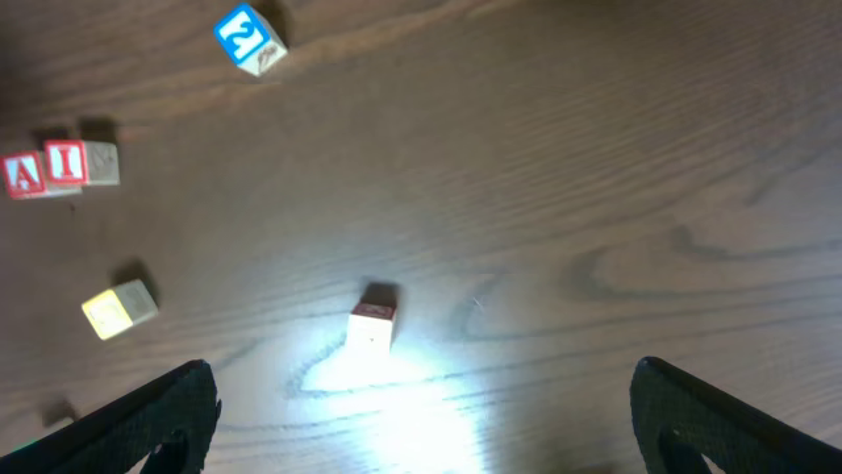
Input: Which side of the block located at (246,37) needs a block so the cube located at (83,163) can't slide sideways into it, right or left, from the camera's view?
Output: left
Input: To crop this photo so the cube located at (83,163) is cut out but the block located at (246,37) stays in, which side should be trimmed: left or right?
Output: left
